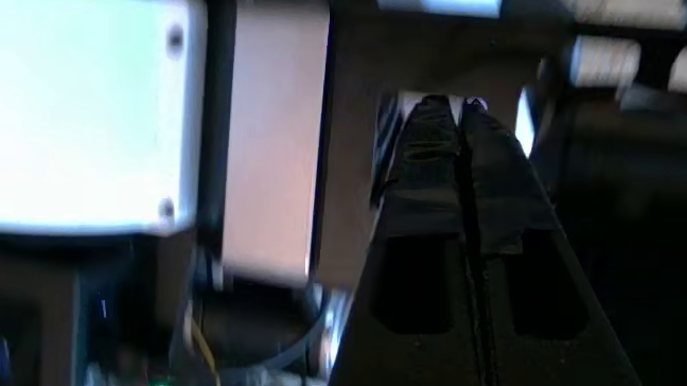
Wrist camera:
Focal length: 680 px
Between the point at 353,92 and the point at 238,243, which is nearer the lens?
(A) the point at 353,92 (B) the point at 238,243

A

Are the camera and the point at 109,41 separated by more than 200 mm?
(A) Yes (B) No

A

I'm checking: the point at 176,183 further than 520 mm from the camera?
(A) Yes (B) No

B

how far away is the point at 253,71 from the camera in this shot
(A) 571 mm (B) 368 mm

B

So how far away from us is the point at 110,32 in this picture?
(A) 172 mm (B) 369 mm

B

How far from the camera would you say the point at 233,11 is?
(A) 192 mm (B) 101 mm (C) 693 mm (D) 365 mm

D

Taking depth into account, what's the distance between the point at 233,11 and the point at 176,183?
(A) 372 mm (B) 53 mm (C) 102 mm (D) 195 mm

C

